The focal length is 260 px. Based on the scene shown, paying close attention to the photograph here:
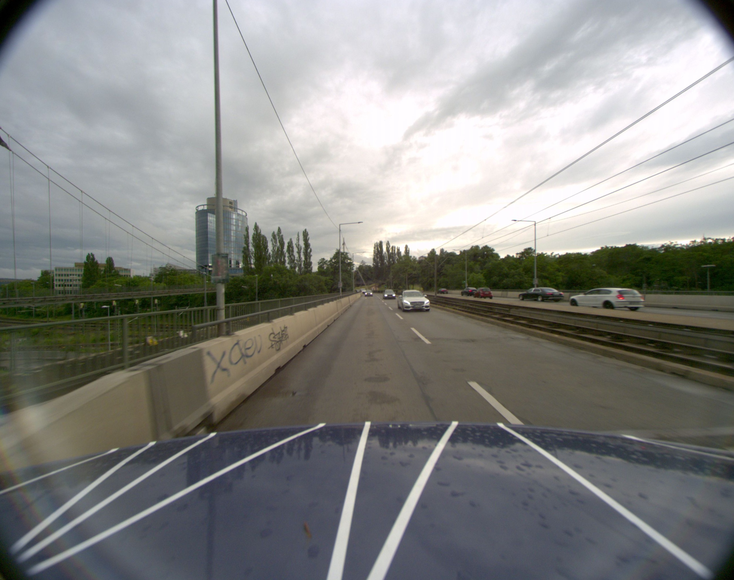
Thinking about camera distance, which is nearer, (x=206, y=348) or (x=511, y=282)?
(x=206, y=348)

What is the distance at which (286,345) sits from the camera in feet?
18.8

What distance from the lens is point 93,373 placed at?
4842 mm

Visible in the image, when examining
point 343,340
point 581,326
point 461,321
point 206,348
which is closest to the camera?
point 206,348

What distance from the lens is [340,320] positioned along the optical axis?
45.6 feet

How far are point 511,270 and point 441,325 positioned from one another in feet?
225

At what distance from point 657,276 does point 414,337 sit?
96201mm

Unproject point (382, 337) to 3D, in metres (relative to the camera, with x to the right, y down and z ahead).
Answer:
(0.53, 1.61, 9.40)

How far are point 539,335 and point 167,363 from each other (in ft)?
36.9

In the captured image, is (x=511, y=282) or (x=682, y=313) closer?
(x=682, y=313)

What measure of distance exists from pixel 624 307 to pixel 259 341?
19.9m

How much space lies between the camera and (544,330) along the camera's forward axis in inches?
416

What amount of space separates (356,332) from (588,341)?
302 inches

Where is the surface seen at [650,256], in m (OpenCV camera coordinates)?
(78.76, -10.05, 71.91)

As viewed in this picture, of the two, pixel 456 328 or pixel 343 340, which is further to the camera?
pixel 456 328

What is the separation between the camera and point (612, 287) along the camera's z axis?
212 ft

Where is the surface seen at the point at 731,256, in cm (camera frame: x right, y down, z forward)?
(11160, -1112, 7920)

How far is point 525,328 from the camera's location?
11.8 metres

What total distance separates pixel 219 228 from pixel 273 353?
164 inches

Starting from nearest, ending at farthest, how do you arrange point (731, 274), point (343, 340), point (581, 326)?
point (343, 340) → point (581, 326) → point (731, 274)

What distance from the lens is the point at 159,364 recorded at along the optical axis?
5.67 meters

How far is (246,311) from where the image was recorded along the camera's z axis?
8.63 m

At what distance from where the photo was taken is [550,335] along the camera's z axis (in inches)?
370
